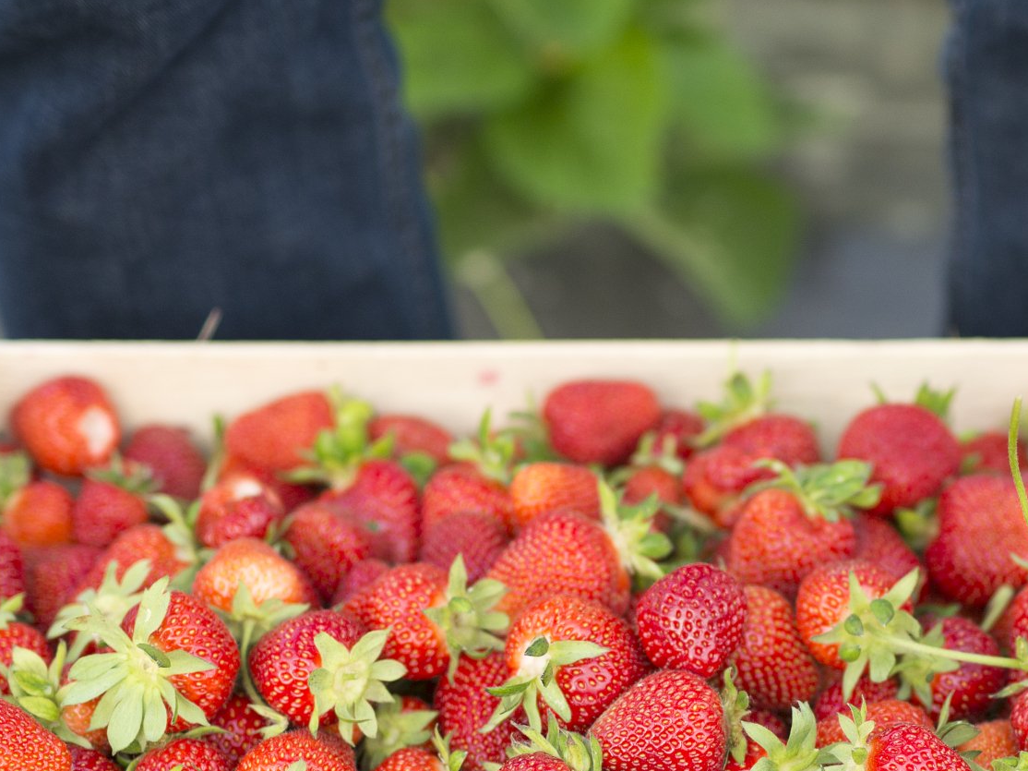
| point-to-point distance the strawberry green calyx @ (131,672)–the spot at pixel (113,139) | 280 millimeters |
| depth of the strawberry green calyx @ (131,672) | 831 millimeters |
| depth at the spot at pixel (970,391) | 977 millimeters |
| estimated depth of the spot at pixel (226,247) | 1092 millimeters |
| measured depth of the spot at pixel (113,139) | 1052 millimeters |
| measured distance the spot at pixel (226,247) to the spot at pixel (197,56) | 74 millimeters |
| the spot at pixel (197,56) camera distance | 1041 millimeters |
